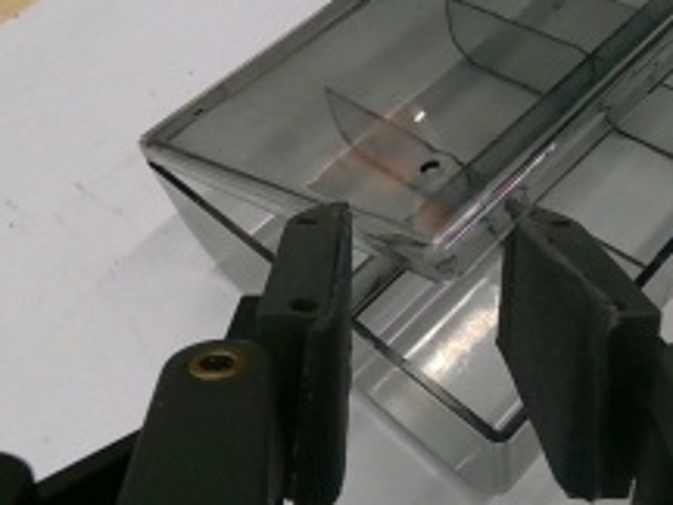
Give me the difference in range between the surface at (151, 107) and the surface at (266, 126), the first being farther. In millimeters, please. 72 mm.
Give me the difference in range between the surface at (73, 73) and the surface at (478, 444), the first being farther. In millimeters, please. 183 mm.
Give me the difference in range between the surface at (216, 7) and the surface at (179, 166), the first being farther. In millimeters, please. 132 mm.
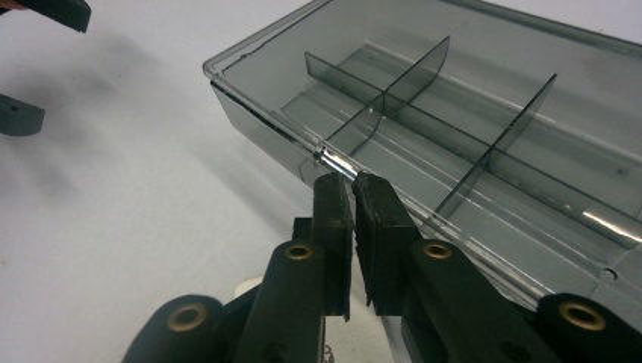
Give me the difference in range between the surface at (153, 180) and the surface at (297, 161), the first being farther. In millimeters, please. 44 mm.
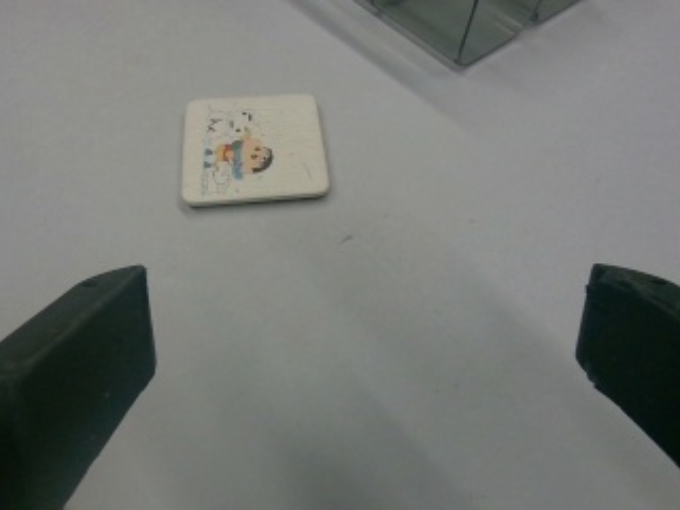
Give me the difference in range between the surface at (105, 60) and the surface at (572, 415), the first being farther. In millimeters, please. 72 mm.
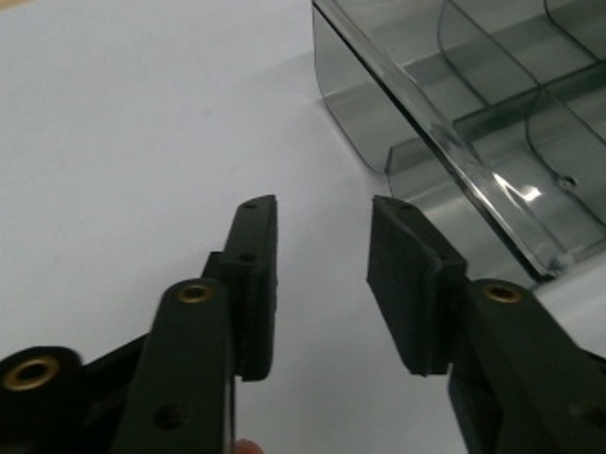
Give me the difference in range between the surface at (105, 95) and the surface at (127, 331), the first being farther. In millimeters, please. 56 mm.
